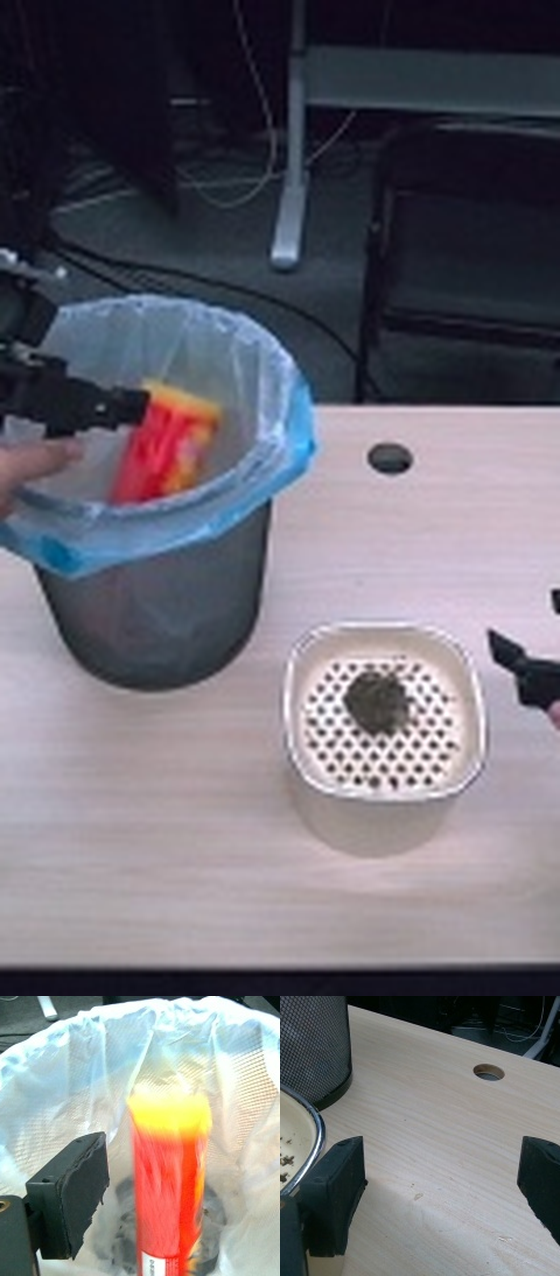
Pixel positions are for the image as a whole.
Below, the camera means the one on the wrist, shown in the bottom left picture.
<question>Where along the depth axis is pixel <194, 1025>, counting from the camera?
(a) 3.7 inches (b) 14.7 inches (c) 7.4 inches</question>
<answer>c</answer>
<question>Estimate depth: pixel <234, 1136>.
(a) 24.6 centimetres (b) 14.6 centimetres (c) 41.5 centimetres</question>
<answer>a</answer>
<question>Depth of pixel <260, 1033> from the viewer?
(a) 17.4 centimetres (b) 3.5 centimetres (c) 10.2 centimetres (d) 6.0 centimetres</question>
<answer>a</answer>
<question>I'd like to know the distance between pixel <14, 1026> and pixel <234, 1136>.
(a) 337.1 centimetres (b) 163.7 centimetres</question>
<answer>b</answer>
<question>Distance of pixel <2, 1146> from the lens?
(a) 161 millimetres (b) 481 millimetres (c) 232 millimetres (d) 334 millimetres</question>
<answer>a</answer>
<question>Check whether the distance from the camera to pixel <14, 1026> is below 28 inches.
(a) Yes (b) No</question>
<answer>b</answer>
